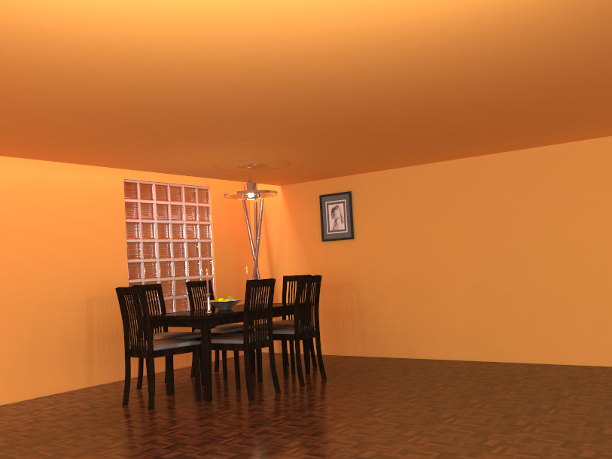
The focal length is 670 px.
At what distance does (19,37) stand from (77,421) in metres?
2.53

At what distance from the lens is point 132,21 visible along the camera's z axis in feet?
7.32

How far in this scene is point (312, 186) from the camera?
261 inches

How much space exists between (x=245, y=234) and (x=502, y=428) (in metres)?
4.10

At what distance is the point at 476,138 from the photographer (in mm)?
4793

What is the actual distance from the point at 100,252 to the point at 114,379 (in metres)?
1.07

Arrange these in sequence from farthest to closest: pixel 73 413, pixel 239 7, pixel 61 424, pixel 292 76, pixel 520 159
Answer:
1. pixel 520 159
2. pixel 73 413
3. pixel 61 424
4. pixel 292 76
5. pixel 239 7

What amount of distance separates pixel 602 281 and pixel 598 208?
1.82ft

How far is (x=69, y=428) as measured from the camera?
3.83m

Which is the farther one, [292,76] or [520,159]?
[520,159]

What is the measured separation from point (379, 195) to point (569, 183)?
65.4 inches

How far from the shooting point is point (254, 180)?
631 cm

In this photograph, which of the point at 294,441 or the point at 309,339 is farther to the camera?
the point at 309,339

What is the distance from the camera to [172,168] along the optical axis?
17.6ft

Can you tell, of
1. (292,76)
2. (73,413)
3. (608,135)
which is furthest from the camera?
(608,135)

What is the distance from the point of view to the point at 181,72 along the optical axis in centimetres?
283

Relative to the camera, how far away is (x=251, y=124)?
3908 mm

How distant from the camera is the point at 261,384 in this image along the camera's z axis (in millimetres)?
5018

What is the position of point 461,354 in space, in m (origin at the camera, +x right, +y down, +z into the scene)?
(1.32, 1.07, 5.70)

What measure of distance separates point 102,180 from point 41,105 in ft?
7.87

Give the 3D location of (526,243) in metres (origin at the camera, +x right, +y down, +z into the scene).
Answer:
(1.76, 0.11, 5.40)

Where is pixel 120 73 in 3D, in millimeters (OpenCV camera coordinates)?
(-777, -652, 2784)

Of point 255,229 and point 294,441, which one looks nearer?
point 294,441
